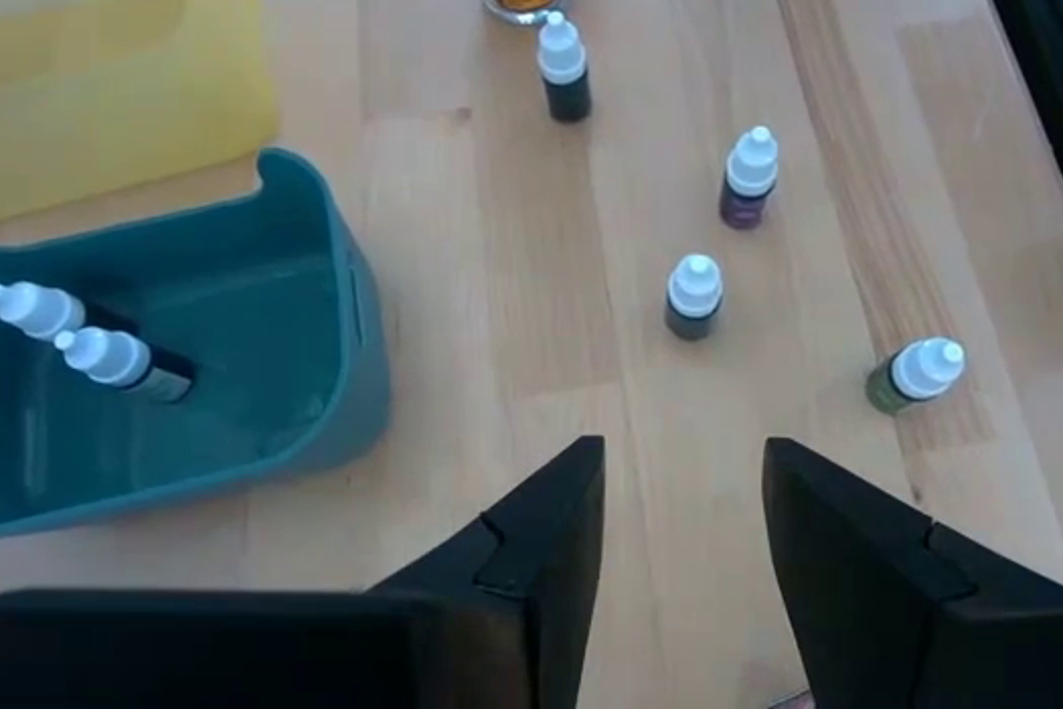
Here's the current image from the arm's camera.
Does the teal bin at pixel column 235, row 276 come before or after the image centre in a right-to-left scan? After.
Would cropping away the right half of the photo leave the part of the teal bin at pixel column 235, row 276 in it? Yes.
